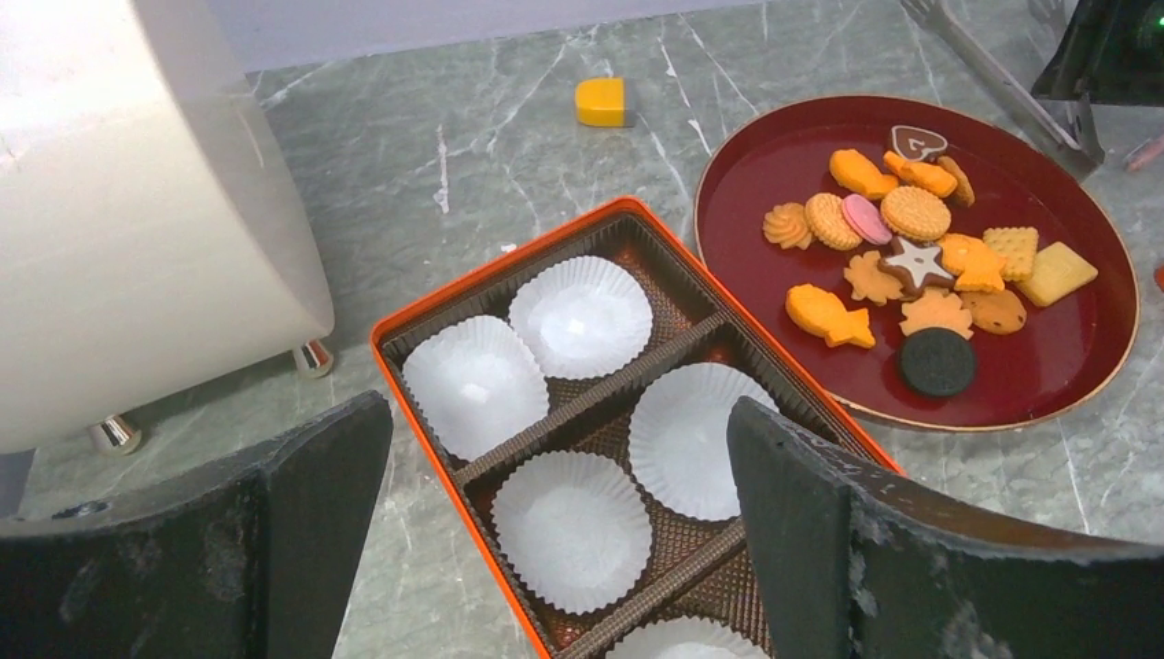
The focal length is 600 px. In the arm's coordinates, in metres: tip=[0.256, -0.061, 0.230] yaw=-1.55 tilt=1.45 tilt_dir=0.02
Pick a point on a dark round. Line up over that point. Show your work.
Dark round: pixel (935, 356)
Going straight down, the gripper lands at: (571, 564)
Gap right in the picture: about 0.231 m
Gap up in the picture: about 0.124 m
Picture right, in the arm's axes = (cos(yaw), sin(yaw)) = (cos(-1.55), sin(-1.55)) = (0.021, -1.000)
Picture up, in the arm's axes = (-sin(yaw), cos(yaw)) = (1.000, 0.021)
Move = gap right * picture right + gap up * picture up = 0.231 * (0.021, -1.000) + 0.124 * (1.000, 0.021) = (0.129, -0.228) m
Goal = tip + move = (0.256, -0.061) + (0.129, -0.228) = (0.385, -0.289) m
Distance to move = sqrt(0.129^2 + (-0.228)^2) = 0.262 m
Lined up already (within 0.02 m)? 0.262 >= 0.02, so no
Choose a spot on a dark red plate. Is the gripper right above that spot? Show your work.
Dark red plate: pixel (1049, 364)
Going straight down, the gripper lands at: (571, 564)
Gap right in the picture: about 0.318 m
Gap up in the picture: about 0.128 m
Picture right, in the arm's axes = (cos(yaw), sin(yaw)) = (cos(-1.55), sin(-1.55)) = (0.021, -1.000)
Picture up, in the arm's axes = (-sin(yaw), cos(yaw)) = (1.000, 0.021)
Move = gap right * picture right + gap up * picture up = 0.318 * (0.021, -1.000) + 0.128 * (1.000, 0.021) = (0.135, -0.315) m
Goal = tip + move = (0.256, -0.061) + (0.135, -0.315) = (0.391, -0.376) m
Distance to move = sqrt(0.135^2 + (-0.315)^2) = 0.343 m
Lined up (within 0.02 m)? 0.343 >= 0.02, so no
